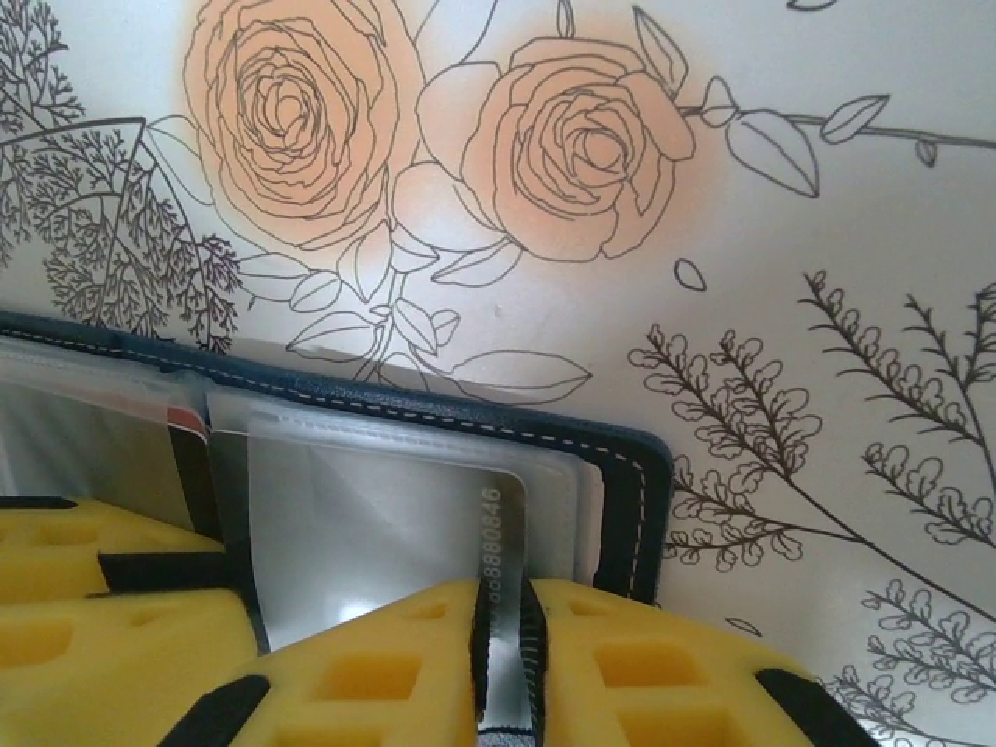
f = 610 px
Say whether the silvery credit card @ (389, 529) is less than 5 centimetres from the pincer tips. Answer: Yes
